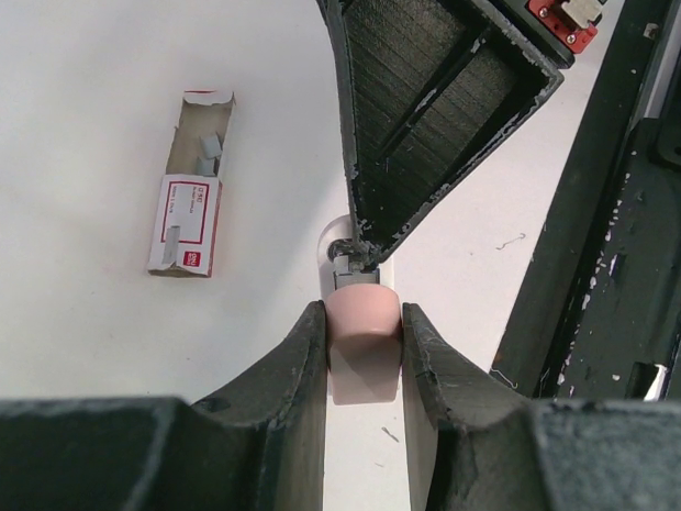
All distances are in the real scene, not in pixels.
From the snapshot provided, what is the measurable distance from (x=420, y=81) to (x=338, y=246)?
2.19 inches

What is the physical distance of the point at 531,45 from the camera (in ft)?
0.392

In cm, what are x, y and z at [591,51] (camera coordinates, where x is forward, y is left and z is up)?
(34.7, -19.1, 15.6)

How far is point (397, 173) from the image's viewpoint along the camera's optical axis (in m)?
0.143

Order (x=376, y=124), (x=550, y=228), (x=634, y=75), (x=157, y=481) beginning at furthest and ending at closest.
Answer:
1. (x=634, y=75)
2. (x=550, y=228)
3. (x=376, y=124)
4. (x=157, y=481)

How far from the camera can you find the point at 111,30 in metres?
0.386

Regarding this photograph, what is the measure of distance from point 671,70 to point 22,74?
1.607 ft

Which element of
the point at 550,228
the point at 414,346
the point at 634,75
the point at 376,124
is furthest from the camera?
the point at 634,75

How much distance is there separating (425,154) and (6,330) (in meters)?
0.313

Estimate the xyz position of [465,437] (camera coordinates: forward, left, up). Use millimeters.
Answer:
(48, -13, -19)

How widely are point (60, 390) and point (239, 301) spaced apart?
0.123 meters

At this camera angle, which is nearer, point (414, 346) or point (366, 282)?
point (414, 346)

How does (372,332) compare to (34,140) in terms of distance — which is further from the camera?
(34,140)

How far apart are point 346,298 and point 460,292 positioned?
0.619 feet

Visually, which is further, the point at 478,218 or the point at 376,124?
the point at 478,218

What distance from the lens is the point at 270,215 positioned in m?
0.328

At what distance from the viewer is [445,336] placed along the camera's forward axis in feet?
0.970

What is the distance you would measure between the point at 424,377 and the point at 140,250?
0.286 metres

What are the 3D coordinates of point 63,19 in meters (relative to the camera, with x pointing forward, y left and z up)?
(0.393, 0.221, 0.189)

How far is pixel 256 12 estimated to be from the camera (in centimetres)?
37.8

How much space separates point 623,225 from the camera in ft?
0.993

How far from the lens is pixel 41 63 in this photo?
38.3cm

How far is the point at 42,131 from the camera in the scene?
0.364 meters
